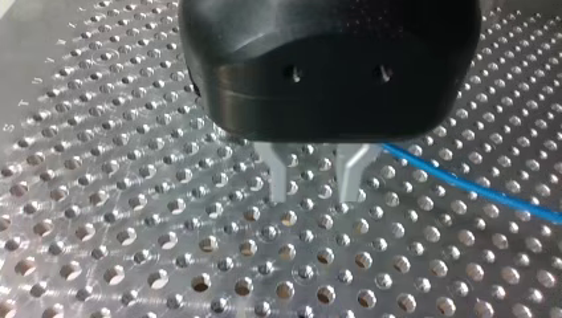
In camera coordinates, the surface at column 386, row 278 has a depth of 20.7cm.
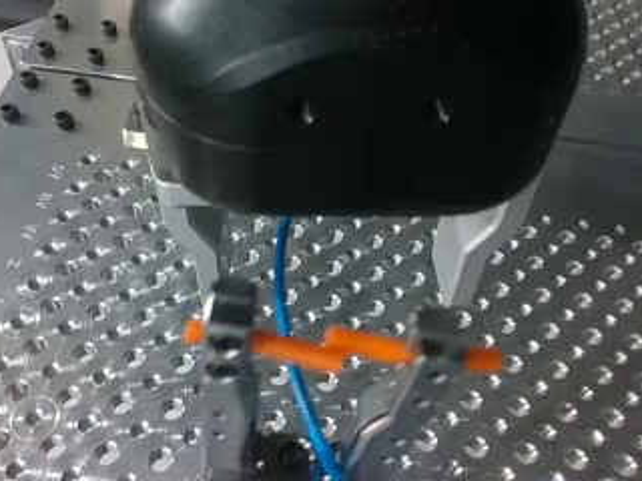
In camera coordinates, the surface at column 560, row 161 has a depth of 36.2cm.
